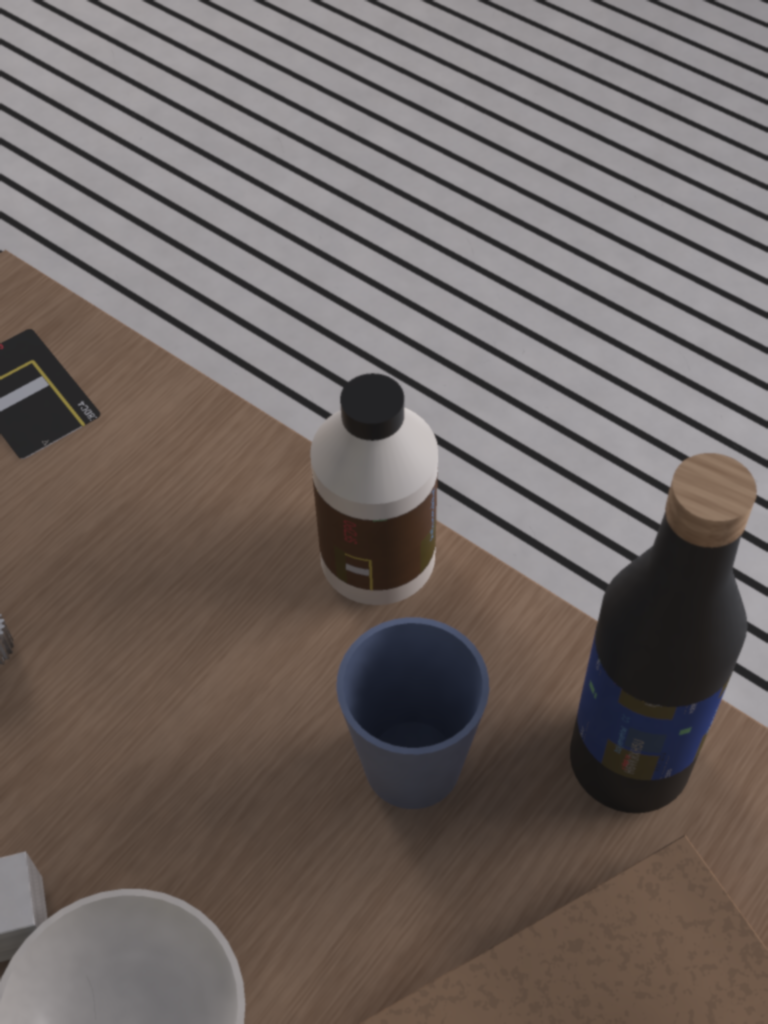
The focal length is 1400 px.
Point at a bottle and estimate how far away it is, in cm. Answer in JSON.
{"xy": [666, 644], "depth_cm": 55.1}
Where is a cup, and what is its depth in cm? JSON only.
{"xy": [412, 707], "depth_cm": 68.9}
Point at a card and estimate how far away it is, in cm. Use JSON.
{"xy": [38, 396], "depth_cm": 82.5}
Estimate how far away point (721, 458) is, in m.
0.507
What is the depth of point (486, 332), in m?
1.819
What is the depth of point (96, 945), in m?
0.631
